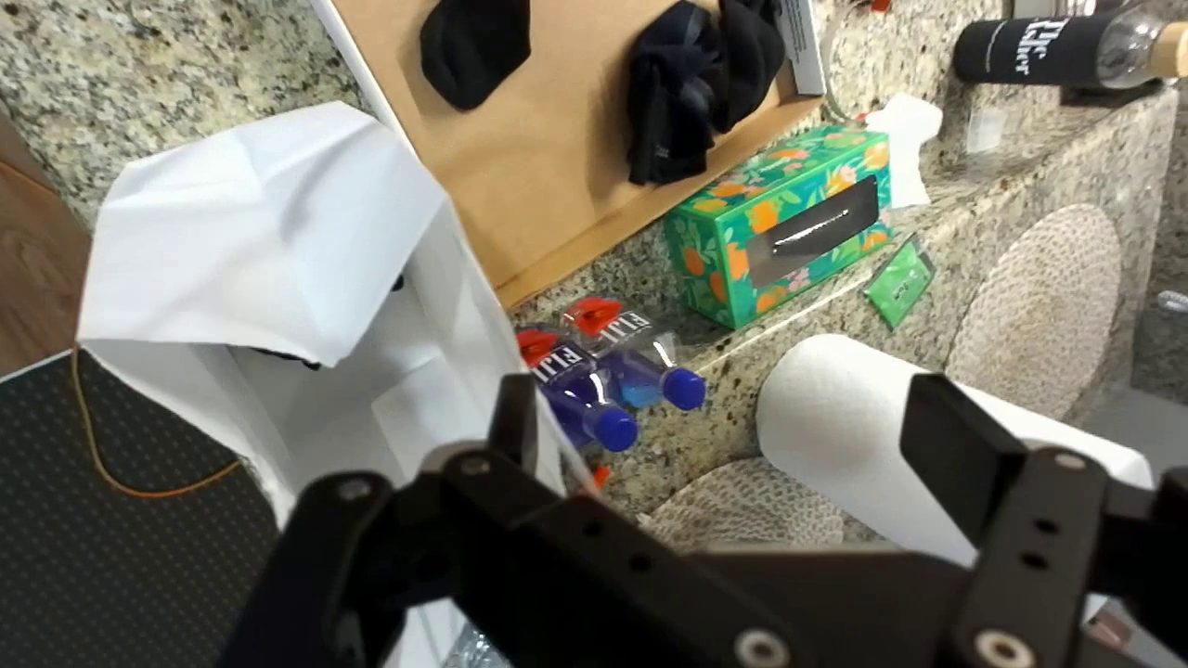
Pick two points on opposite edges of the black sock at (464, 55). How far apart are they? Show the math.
Real size ≈ 8.4 cm
Endpoints: (421, 55), (528, 55)
Size in pixels = 528 - 421 = 107 px
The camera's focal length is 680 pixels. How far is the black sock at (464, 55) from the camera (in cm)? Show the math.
Depth = focal length · real size / size in pixels = 680 · 8.4 / 107 = 53.4 cm
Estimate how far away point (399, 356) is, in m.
0.568
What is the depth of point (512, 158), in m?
0.581
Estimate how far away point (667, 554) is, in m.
0.087
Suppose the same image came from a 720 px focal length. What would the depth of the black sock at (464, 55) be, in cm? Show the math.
Depth = focal length · real size / size in pixels = 720 · 8.4 / 107 = 56.5 cm
